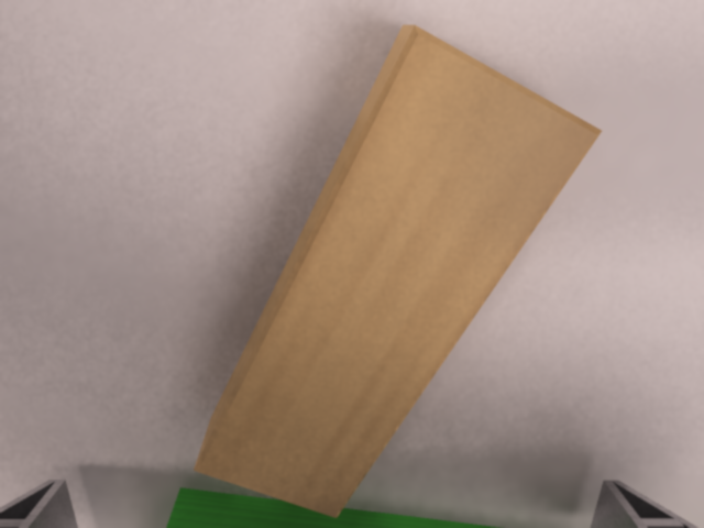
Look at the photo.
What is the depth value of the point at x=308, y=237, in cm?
7.0 cm from the camera.
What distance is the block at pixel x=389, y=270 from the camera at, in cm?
Close to 7.1 cm.
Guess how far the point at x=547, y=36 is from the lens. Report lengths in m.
About 0.072 m.
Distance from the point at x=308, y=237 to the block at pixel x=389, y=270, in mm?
The distance is about 12 mm.
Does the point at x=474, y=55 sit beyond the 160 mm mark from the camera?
nope
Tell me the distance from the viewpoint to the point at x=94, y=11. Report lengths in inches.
The point at x=94, y=11 sits about 2.7 in away.
